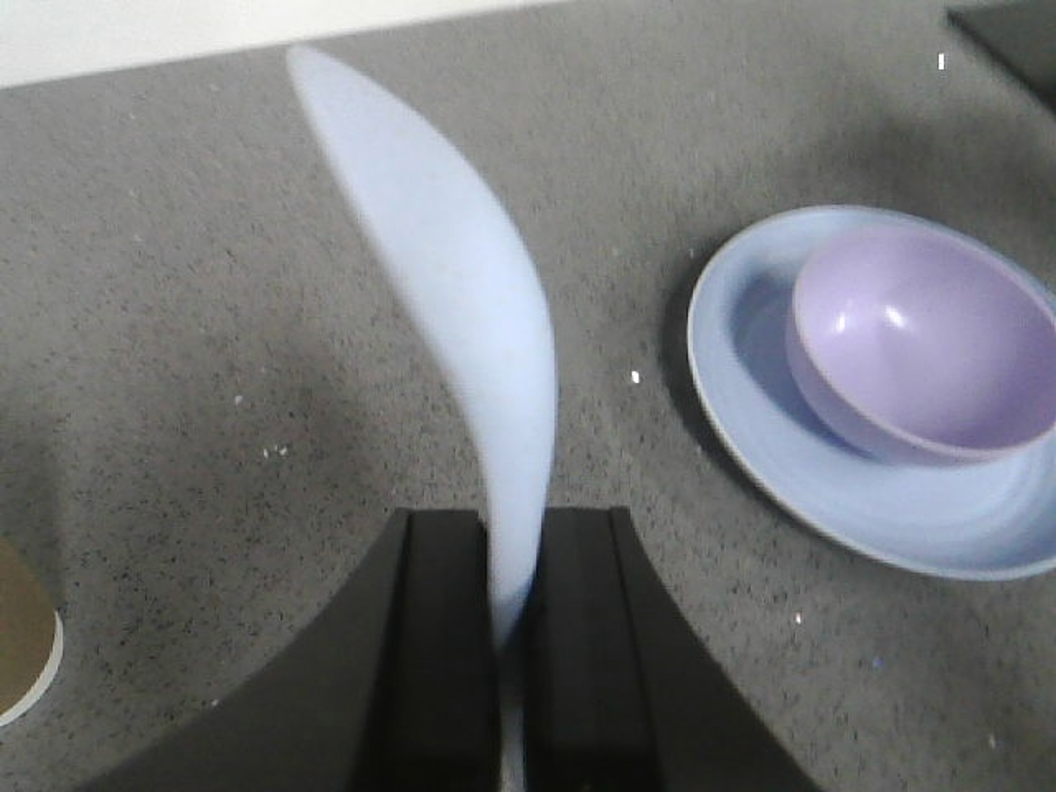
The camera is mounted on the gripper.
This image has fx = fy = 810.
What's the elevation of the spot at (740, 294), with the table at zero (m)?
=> 0.018
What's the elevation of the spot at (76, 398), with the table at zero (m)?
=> 0.000
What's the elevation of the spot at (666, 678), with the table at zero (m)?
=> 0.277
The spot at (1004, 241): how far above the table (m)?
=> 0.000
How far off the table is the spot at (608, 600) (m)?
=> 0.266
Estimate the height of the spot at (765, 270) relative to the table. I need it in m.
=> 0.017
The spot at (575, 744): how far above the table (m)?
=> 0.280
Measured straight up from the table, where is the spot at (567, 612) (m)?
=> 0.267
